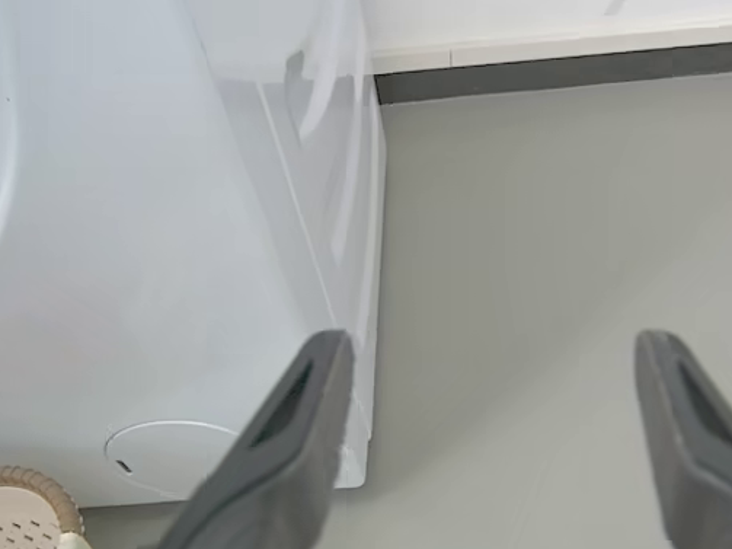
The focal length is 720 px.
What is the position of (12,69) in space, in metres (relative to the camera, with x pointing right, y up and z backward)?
(-0.139, 0.081, -0.311)

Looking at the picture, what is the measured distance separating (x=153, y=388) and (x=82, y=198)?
14.9 centimetres

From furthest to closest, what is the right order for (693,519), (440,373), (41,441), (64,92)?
(440,373) > (41,441) > (64,92) > (693,519)

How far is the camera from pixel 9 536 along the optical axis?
50.5 centimetres

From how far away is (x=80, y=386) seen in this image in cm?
46.5

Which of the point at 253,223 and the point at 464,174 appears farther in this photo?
the point at 464,174

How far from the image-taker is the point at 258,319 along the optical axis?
16.27 inches

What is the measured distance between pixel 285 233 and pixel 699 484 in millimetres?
333

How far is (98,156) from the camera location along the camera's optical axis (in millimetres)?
340

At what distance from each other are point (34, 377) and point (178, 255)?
0.488 ft

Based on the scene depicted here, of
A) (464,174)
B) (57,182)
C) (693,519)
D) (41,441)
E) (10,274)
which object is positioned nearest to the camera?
(693,519)

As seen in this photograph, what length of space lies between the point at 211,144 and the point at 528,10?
677 millimetres

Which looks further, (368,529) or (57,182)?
(368,529)

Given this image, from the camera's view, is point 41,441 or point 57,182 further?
point 41,441

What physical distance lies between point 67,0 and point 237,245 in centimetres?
13.0

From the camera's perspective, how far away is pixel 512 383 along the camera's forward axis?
2.062 ft

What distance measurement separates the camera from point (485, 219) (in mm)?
795

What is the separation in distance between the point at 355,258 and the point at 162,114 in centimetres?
31.2

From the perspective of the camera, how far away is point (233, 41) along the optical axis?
33.8cm

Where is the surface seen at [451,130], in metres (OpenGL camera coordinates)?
(0.111, 0.187, -0.931)

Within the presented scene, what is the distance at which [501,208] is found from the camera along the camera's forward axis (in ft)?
2.629

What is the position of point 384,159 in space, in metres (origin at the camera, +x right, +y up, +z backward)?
(0.024, 0.142, -0.898)

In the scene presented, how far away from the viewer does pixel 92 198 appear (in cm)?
35.7
